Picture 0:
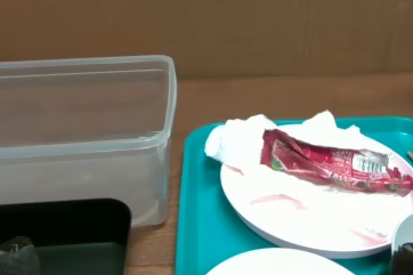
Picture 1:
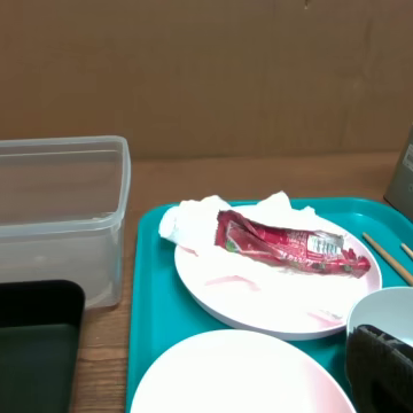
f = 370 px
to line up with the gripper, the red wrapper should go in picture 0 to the left.
